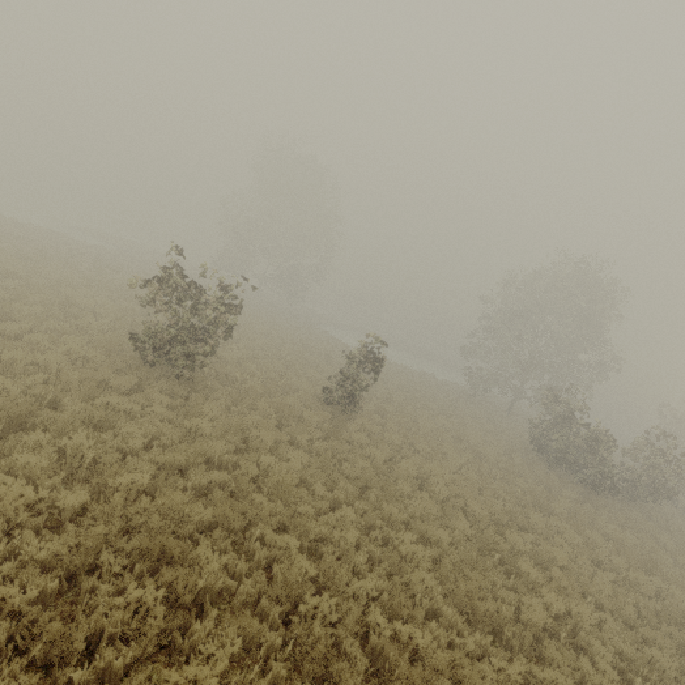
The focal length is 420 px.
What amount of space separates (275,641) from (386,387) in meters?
20.6

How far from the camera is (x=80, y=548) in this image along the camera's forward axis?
19.3 feet

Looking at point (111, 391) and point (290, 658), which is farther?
point (111, 391)

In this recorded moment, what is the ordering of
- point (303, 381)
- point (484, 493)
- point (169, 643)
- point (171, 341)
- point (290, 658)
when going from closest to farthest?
point (169, 643), point (290, 658), point (171, 341), point (484, 493), point (303, 381)

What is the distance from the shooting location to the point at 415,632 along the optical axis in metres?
6.81

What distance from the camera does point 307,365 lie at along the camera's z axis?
23.9 meters

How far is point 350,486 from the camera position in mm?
10608

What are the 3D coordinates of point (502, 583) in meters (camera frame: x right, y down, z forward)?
(3.51, 5.26, 9.15)

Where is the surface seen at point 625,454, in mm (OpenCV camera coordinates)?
(14802, 5821, 21395)

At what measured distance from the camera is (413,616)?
22.9ft

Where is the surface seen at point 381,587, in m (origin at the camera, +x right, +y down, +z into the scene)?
(0.68, 4.23, 7.33)

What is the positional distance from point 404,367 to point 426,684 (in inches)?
1336

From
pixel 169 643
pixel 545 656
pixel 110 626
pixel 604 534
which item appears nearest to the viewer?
pixel 110 626

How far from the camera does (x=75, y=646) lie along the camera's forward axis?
453 cm

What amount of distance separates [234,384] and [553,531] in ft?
37.9

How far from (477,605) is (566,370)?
31.0m

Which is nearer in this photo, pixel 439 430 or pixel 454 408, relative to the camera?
pixel 439 430

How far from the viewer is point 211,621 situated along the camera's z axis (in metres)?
5.37

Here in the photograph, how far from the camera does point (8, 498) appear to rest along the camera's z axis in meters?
5.65

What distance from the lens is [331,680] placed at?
5116 mm
